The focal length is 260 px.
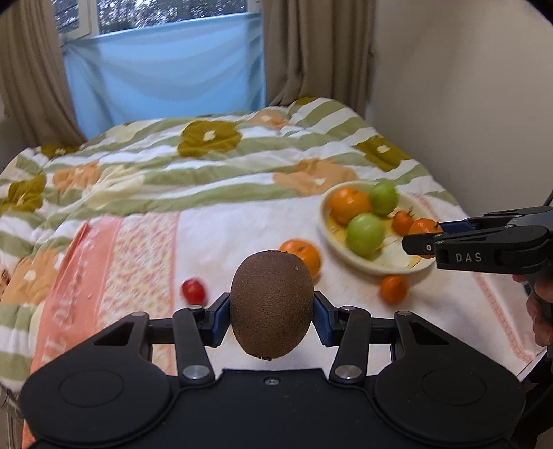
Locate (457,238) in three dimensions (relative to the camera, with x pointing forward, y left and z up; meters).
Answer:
(0.143, -0.125, 0.000)

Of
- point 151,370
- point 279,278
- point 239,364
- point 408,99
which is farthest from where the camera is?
point 408,99

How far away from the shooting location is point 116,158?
86.1 centimetres

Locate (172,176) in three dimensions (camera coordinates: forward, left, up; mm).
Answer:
(773, 326, 203)

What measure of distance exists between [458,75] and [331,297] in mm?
1063

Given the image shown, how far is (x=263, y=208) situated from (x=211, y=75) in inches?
48.08

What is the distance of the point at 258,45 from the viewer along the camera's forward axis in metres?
1.156

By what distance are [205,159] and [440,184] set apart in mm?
1012

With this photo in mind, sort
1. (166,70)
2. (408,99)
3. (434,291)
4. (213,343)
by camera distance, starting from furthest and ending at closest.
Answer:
1. (166,70)
2. (408,99)
3. (434,291)
4. (213,343)

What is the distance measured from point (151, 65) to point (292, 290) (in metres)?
1.510

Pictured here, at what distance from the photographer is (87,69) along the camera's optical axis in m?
0.915

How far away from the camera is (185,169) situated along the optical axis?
0.799 meters

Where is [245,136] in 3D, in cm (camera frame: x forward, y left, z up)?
(87.9, 9.9, 37.1)

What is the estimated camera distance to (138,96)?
1.150 meters

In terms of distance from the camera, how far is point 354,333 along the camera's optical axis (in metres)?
0.084

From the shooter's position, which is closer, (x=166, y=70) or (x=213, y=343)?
(x=213, y=343)

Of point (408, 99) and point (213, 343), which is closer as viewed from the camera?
point (213, 343)

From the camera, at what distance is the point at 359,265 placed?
0.308 metres

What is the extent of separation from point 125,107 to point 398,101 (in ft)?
4.926

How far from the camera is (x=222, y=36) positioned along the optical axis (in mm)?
1065

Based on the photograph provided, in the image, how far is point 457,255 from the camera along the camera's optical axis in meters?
0.134

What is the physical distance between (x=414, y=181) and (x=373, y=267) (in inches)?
23.95
